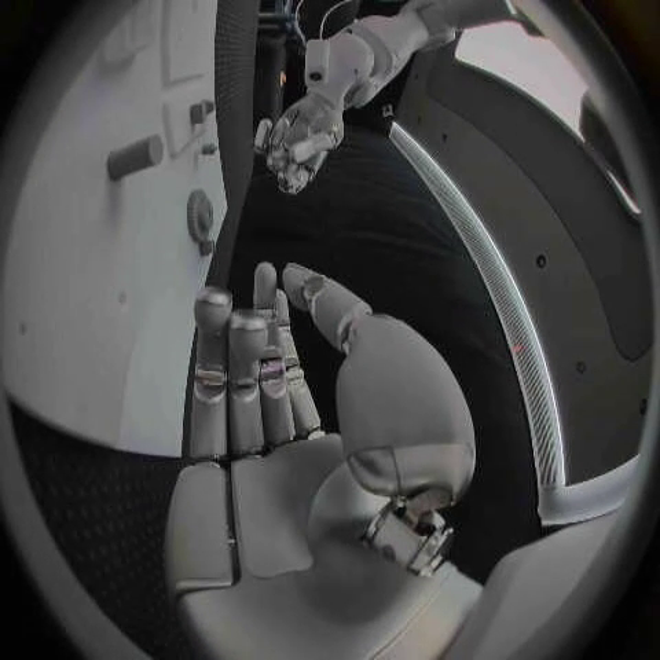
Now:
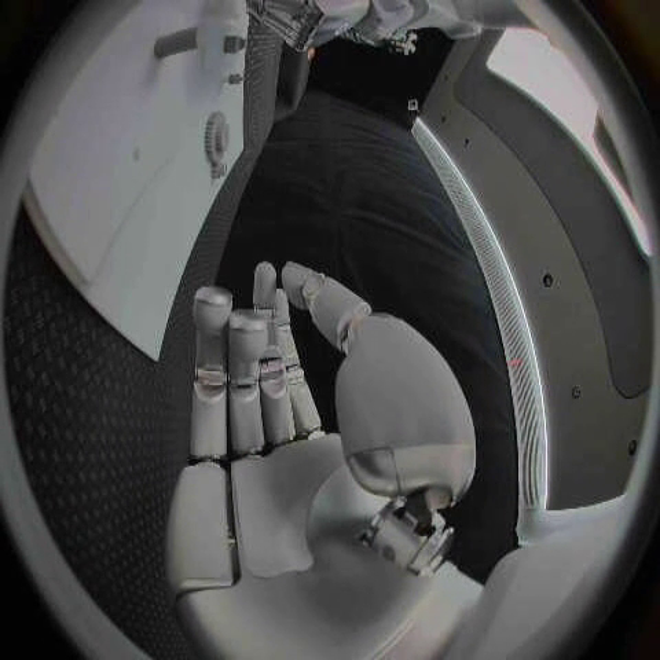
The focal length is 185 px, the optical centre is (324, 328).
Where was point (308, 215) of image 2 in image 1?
[299, 246]
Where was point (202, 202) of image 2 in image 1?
[196, 285]
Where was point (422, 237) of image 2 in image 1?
[414, 244]
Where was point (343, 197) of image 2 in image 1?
[331, 220]
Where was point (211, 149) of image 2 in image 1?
[195, 231]
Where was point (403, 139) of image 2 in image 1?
[382, 147]
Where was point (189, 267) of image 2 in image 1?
[193, 353]
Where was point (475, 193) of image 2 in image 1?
[459, 187]
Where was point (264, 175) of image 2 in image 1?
[252, 211]
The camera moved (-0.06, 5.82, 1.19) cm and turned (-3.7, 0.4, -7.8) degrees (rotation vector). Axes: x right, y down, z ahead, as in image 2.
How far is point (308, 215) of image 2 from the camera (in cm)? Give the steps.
In image 1: (299, 246)
Lens distortion: too large to triangulate
Depth by eye ≈ 96.1 cm
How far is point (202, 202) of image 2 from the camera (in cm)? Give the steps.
In image 1: (196, 285)
Lens distortion: too large to triangulate
Depth by eye ≈ 21.1 cm
